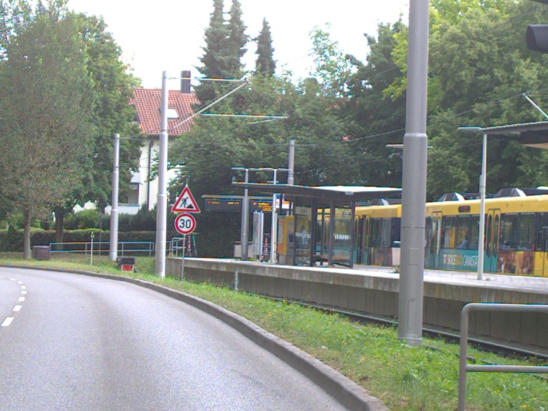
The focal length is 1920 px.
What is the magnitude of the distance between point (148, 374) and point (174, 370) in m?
0.42

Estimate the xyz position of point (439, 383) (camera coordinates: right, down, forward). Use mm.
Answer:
(1410, 1510, 16401)

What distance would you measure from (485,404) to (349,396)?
203cm

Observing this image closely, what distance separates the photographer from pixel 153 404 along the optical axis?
1624 cm

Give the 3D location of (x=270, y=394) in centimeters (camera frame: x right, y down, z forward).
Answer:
(-3, 170, 1740)

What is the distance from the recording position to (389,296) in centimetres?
5301

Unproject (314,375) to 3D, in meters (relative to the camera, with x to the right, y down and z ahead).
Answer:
(0.40, 1.69, 19.20)

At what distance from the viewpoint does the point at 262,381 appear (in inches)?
741

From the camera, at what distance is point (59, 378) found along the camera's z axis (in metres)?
18.8

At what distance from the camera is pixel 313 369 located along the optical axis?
19.4 metres

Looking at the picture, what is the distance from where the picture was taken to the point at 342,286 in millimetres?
59821

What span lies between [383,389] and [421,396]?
100 cm

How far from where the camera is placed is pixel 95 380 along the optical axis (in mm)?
18712

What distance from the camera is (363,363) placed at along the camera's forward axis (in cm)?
1869

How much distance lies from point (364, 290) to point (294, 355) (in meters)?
34.8

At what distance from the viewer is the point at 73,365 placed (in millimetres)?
20573

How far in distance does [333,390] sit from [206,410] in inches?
86.5
